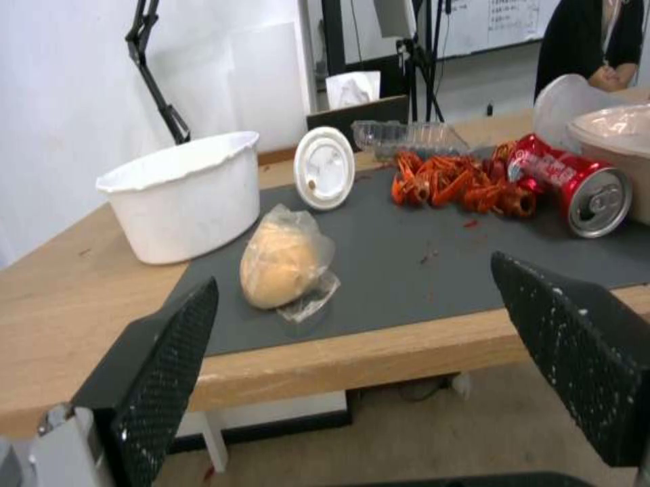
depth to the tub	40 centimeters
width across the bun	7 centimeters
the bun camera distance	30 centimeters
